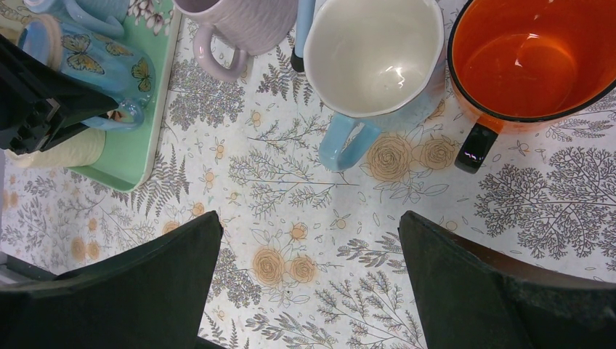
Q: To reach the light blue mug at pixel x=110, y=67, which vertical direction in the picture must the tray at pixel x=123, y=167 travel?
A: up
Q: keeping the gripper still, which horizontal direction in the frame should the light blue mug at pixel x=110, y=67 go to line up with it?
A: right
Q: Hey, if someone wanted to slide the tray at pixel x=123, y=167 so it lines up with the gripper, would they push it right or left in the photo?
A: right
